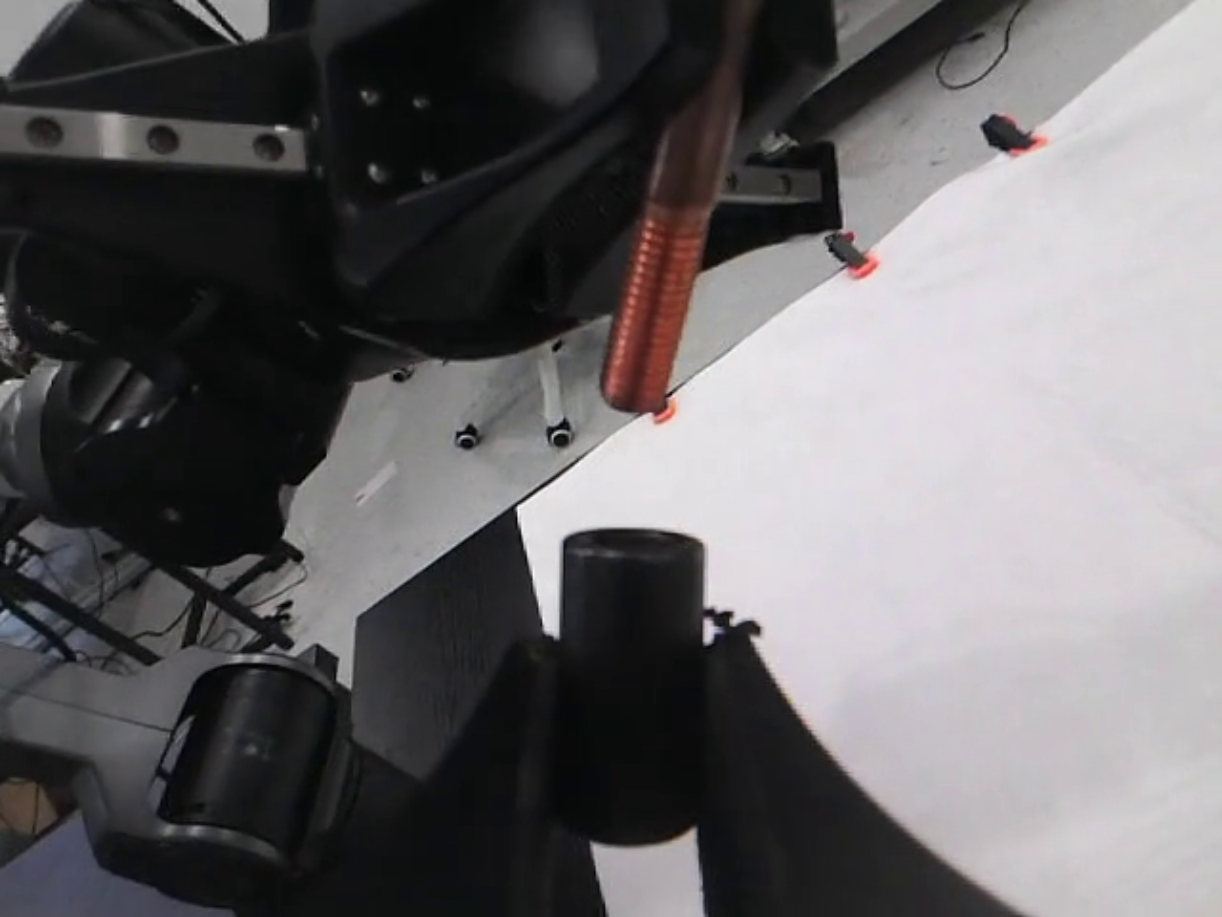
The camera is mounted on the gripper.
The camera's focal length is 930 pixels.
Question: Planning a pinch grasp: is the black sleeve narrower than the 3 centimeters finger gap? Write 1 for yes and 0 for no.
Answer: 1

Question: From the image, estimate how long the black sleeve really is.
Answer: 3.4 centimeters.

